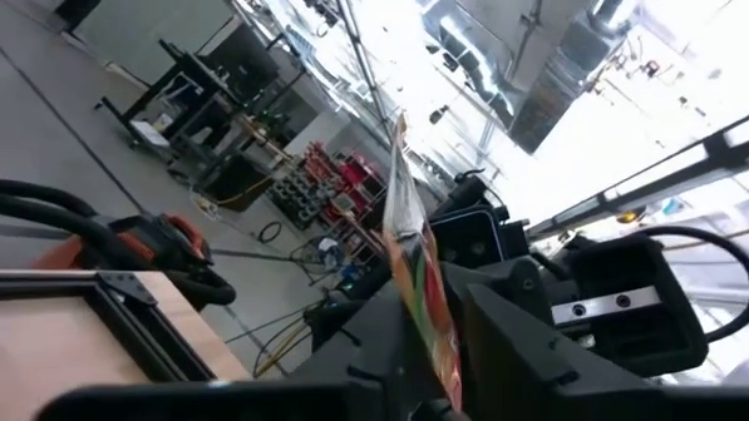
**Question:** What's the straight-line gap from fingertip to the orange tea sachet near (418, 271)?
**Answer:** Close to 1.1 centimetres.

